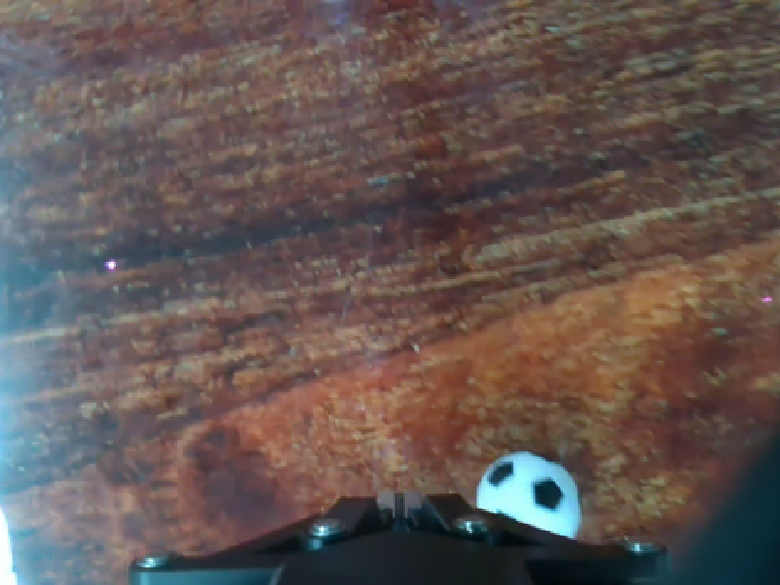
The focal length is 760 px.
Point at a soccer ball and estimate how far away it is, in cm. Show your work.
Position in the image: (527, 490)
Opposite edges: (484, 474), (578, 505)
Span in pixels = sqrt((578 - 484)^2 + (505 - 474)^2) = 99 px
Actual span ≈ 3.5 cm
Distance = focal length * actual span / span in pixels = 760 * 3.5 / 99 = 26.9 cm
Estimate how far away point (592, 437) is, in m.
0.281
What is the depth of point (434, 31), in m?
0.267
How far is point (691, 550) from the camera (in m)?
0.286
